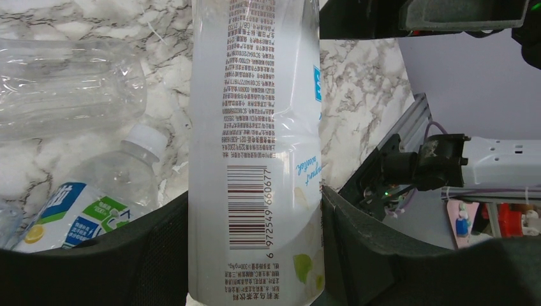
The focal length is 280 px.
> How long is the barcode physically? Use meters. Tell me briefly.
Looks like 0.030 m.
> How wide is the barcode from the gripper's point of view? Use meters. Tell me briefly.
0.015 m or so.
> how far is the white cap at pixel 143,136 from the bottle at pixel 256,231 in real life
Use meters. Tell me briefly.
Straight line: 0.154 m.
> Compare the depth of the barcode and the white cap at pixel 143,136. Which is farther? Tell me briefly.
The white cap is further.
